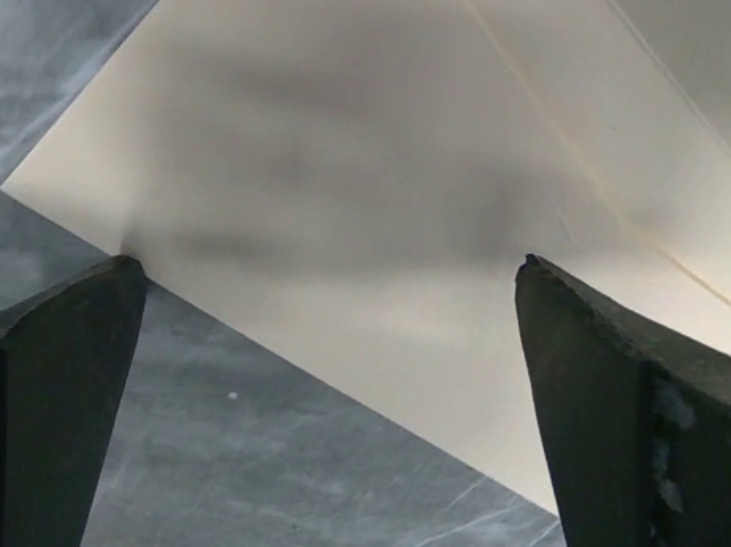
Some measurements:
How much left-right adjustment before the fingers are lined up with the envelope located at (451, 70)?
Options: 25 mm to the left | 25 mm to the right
25 mm to the right
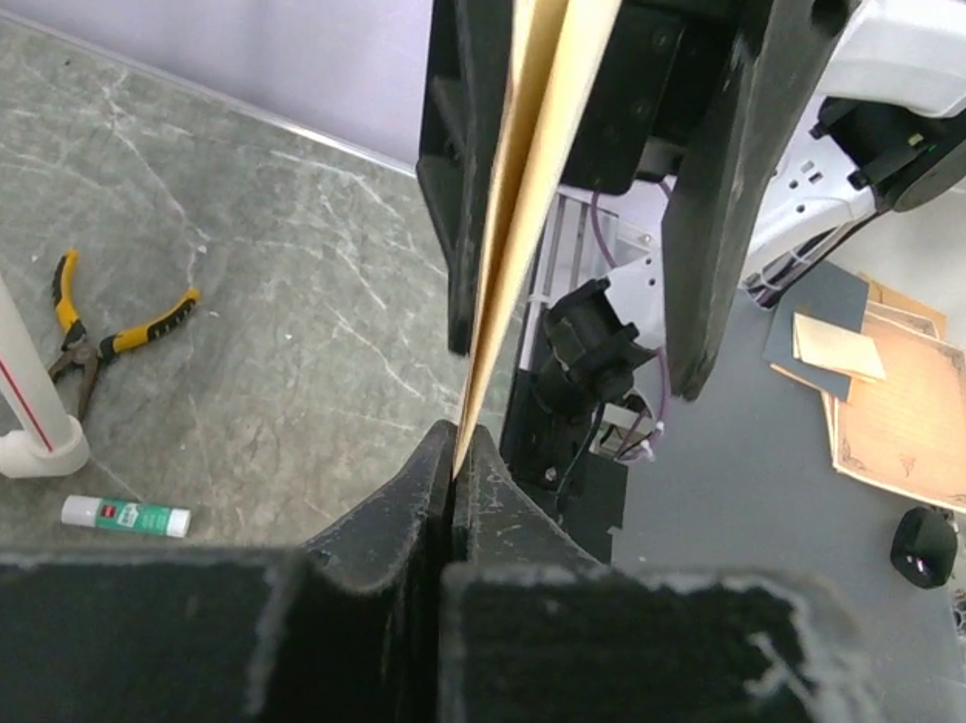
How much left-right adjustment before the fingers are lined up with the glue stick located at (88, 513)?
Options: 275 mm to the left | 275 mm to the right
275 mm to the left
